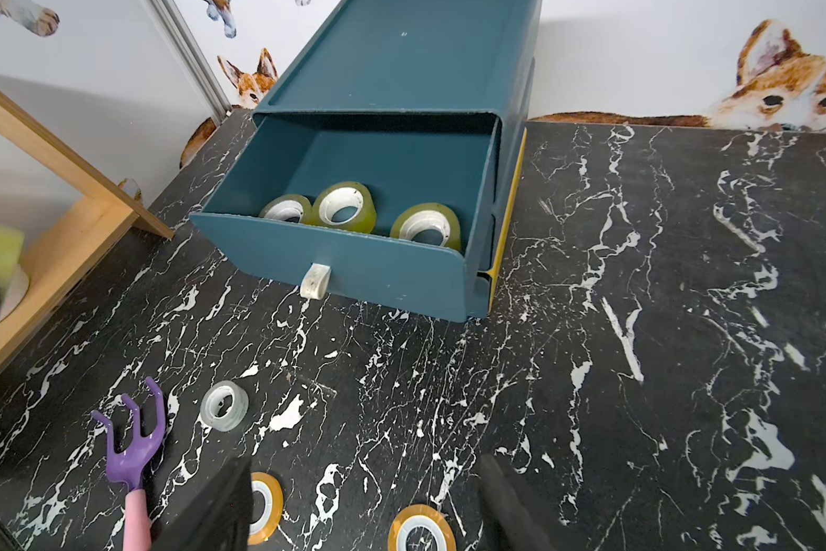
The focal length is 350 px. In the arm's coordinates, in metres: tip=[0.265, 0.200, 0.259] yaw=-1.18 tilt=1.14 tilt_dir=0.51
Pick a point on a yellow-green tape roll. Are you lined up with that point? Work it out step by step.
Yellow-green tape roll: at (429, 216)
Spot straight below the gripper: (445, 535)
Offset right in the image ~ 0.023 m, ignoring height (the point only appears left of the landing spot because of the viewpoint)
Offset up in the image ~ 0.160 m
Image right, in the arm's axes = (cos(yaw), sin(yaw)) = (cos(-1.18), sin(-1.18)) = (0.381, -0.925)
Image up, in the arm's axes = (-sin(yaw), cos(yaw)) = (0.925, 0.381)
Move = offset right * image right + offset up * image up = 0.023 * (0.381, -0.925) + 0.160 * (0.925, 0.381) = (0.157, 0.040) m
New position = tip + move = (0.265, 0.200) + (0.157, 0.040) = (0.422, 0.240) m
Length of the move = sqrt(0.157**2 + 0.040**2) = 0.162 m
Lined up (within 0.02 m)? 0.162 >= 0.02, so no
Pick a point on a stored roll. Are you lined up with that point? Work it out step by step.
Stored roll: at (292, 207)
Spot straight below the gripper: (445, 535)
Offset right in the image ~ -0.087 m
Offset up in the image ~ 0.199 m
Image right, in the arm's axes = (cos(yaw), sin(yaw)) = (cos(-1.18), sin(-1.18)) = (0.381, -0.925)
Image up, in the arm's axes = (-sin(yaw), cos(yaw)) = (0.925, 0.381)
Move = offset right * image right + offset up * image up = -0.087 * (0.381, -0.925) + 0.199 * (0.925, 0.381) = (0.151, 0.156) m
New position = tip + move = (0.265, 0.200) + (0.151, 0.156) = (0.416, 0.356) m
Length of the move = sqrt(0.151**2 + 0.156**2) = 0.217 m
Lined up (within 0.02 m)? 0.217 >= 0.02, so no
